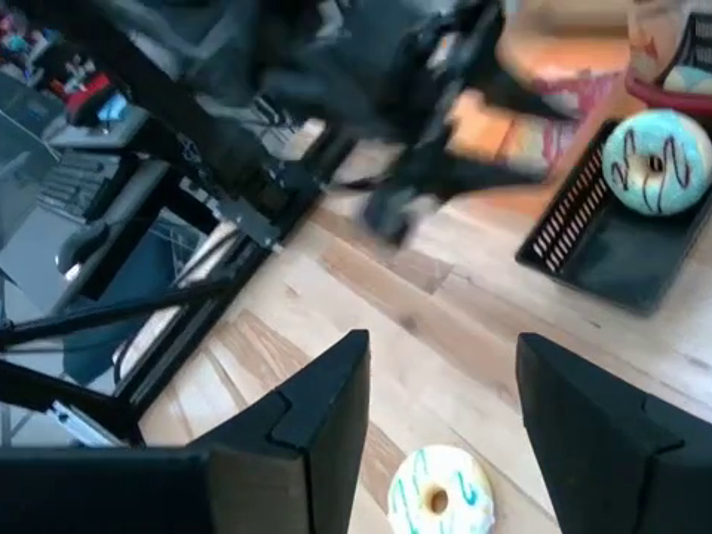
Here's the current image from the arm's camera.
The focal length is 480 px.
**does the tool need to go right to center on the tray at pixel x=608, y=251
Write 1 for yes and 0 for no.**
1

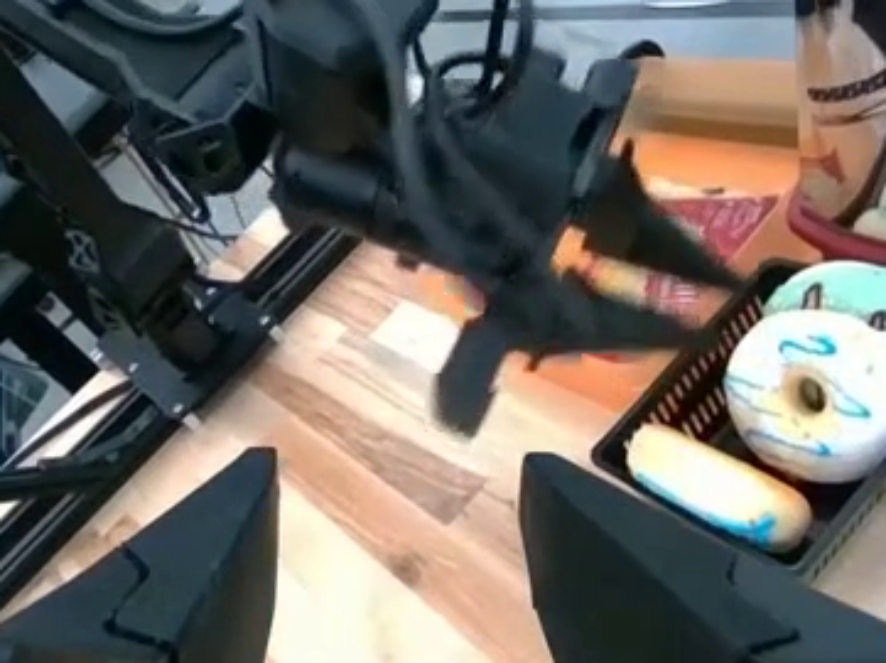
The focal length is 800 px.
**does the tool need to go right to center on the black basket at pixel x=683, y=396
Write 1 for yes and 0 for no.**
1

